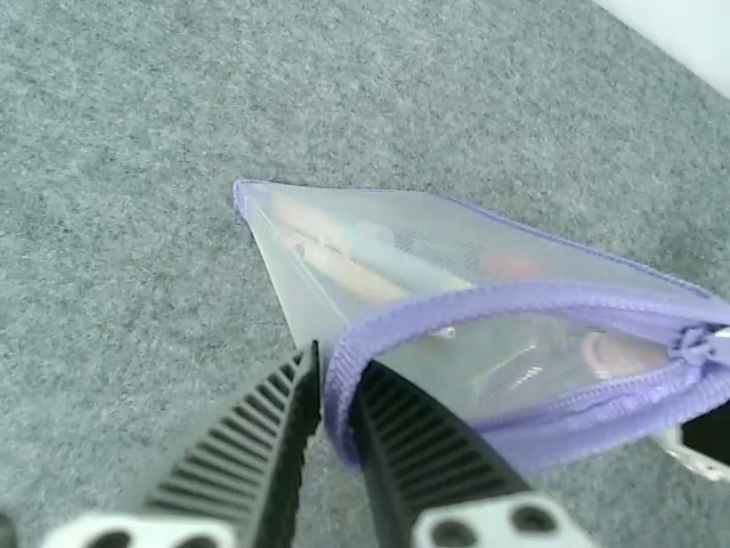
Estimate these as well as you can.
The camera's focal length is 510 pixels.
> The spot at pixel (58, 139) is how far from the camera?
27.1 centimetres
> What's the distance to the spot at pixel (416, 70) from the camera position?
33.8 centimetres
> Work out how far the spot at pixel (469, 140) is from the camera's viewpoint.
34.1 centimetres
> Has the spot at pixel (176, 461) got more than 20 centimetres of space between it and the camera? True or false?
false
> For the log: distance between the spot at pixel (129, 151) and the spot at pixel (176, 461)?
23.4 centimetres
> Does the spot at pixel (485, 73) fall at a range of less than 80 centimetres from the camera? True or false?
true
